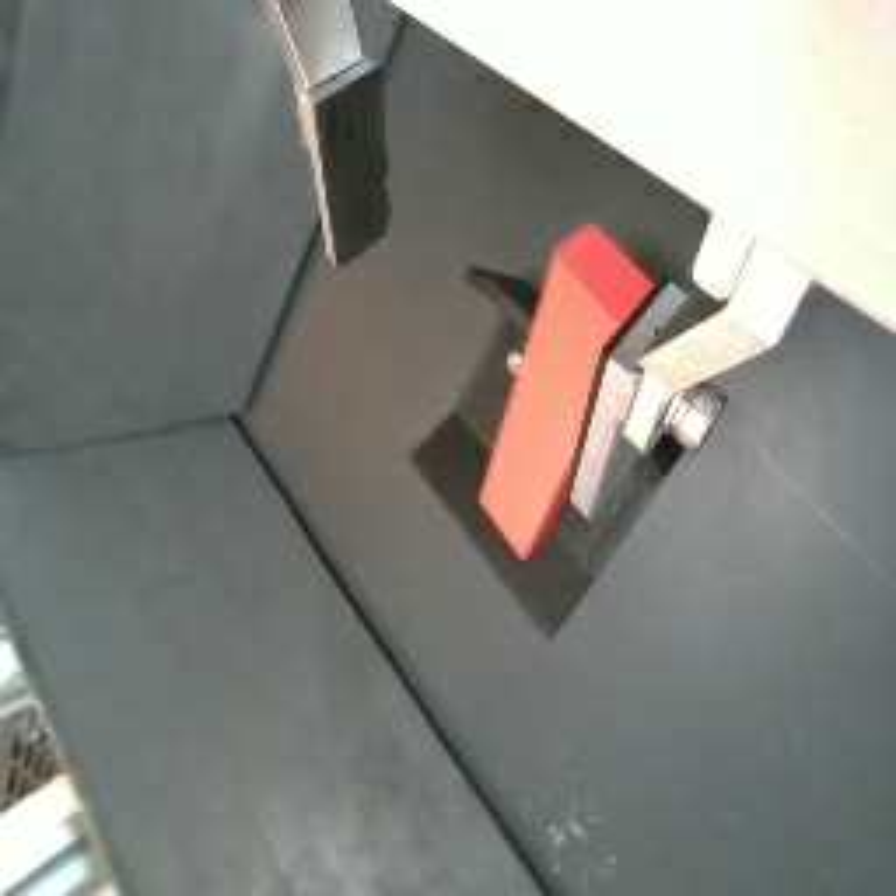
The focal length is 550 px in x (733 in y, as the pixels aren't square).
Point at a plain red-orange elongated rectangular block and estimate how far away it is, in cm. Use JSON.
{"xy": [593, 292], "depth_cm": 20.5}
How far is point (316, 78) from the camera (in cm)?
13.0
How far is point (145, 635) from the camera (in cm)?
41.1
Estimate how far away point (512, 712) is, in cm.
36.9
